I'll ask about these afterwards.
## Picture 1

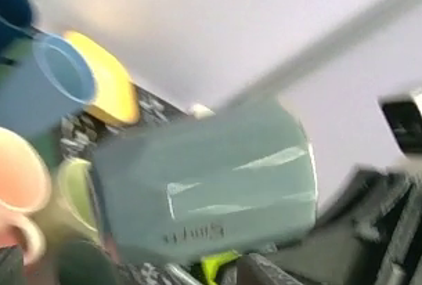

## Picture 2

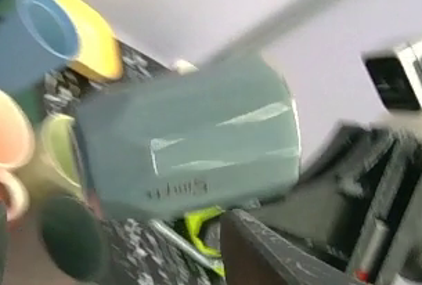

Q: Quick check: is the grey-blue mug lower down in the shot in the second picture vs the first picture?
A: no
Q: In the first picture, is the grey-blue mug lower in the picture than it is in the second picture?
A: yes
